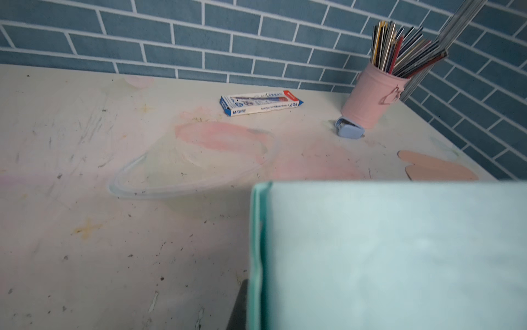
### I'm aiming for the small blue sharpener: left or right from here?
The small blue sharpener lies to the gripper's right.

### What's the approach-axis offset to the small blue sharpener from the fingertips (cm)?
The axial distance from the jaws to the small blue sharpener is 34.7 cm.

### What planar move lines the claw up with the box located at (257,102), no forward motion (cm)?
Before approaching the box located at (257,102), the arm must first move 0.6 cm to the right and 4.8 cm up.

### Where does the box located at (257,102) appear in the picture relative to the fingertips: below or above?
The box located at (257,102) appears above the fingertips in the picture.

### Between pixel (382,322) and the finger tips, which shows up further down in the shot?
Pixel (382,322) is further down in the shot.

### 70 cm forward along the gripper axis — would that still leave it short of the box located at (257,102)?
no

